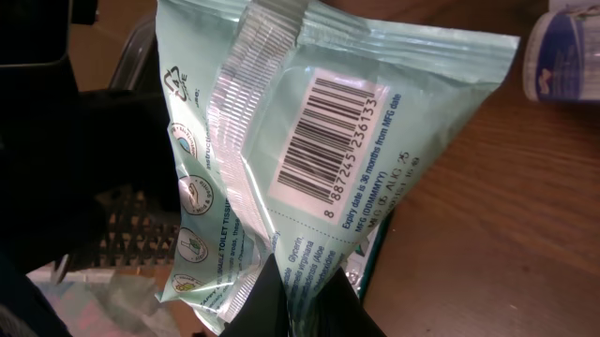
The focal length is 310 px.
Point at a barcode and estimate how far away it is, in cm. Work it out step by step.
Position in the image: (338, 115)
Edge pixels: (300, 209), (354, 77)
Apparent span = √((354 - 300)² + (209 - 77)²) = 143 px
Physical span ≈ 3.0 cm
Distance from the camera = focal length · physical span / apparent span = 310 · 3.0 / 143 = 6.5 cm
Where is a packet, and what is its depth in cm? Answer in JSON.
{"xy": [349, 93], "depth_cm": 6.1}
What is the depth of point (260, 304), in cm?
6.3
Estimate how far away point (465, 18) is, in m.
0.377
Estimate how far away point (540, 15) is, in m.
0.314
